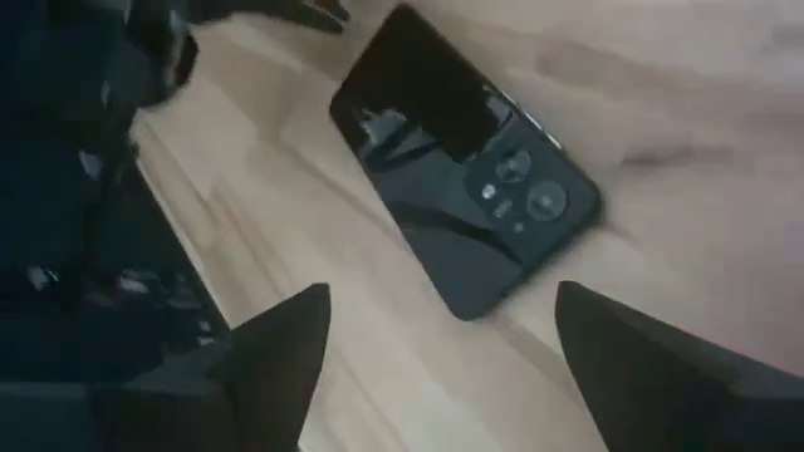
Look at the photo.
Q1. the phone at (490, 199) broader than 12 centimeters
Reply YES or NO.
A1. NO

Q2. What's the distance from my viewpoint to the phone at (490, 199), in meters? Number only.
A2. 0.161

